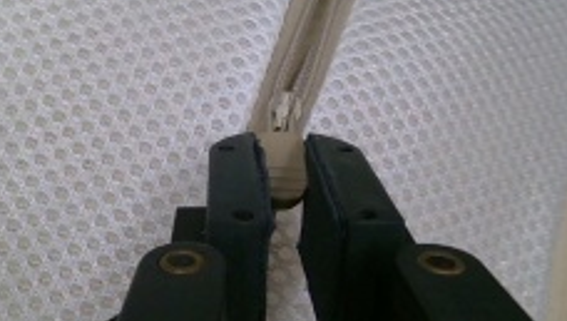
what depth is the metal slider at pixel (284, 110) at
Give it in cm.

13.5 centimeters

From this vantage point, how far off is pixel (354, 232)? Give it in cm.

7.9 centimeters

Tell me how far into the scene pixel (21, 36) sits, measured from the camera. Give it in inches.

4.9 inches

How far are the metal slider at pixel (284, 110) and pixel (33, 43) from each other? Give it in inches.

2.4 inches

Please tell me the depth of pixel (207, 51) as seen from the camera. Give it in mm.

139 millimeters

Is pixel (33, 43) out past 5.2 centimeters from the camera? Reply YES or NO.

YES

